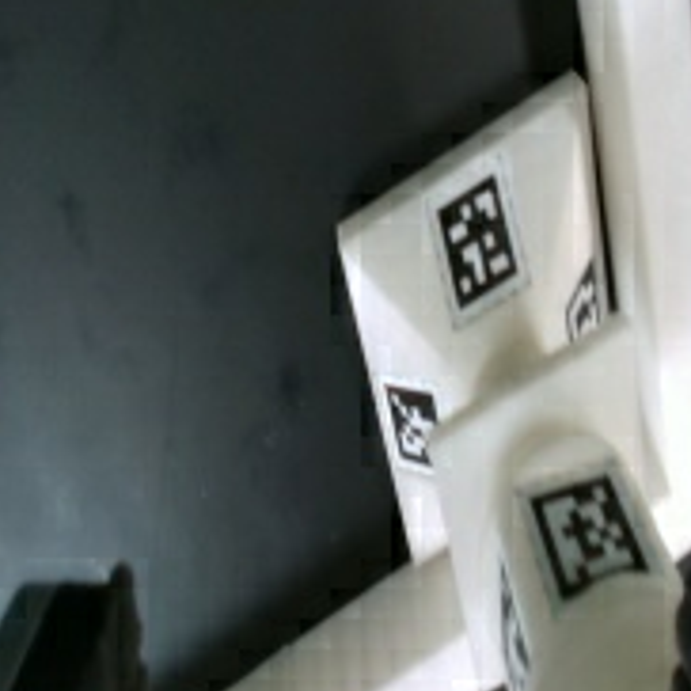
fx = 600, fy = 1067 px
**Question:** Work out how far the spot at pixel column 423, row 100 is from the camera's viewpoint. In centimetres, please. A rough figure will do.
**Answer:** 20

**Question:** what depth is the spot at pixel column 305, row 298 at
In centimetres, please. A rough figure will do.
**Answer:** 21

**Question:** Depth reading at the spot at pixel column 343, row 506? In centimetres, please. A rough figure will do.
**Answer:** 24

**Question:** Compute the norm of the vector from the spot at pixel column 142, row 168 to the spot at pixel column 651, row 138. In centimetres, please. A rough figure will do.
**Answer:** 16

**Question:** Determine whether the spot at pixel column 332, row 229 is positioned at a distance of less than 50 cm from the camera.
**Answer:** Yep

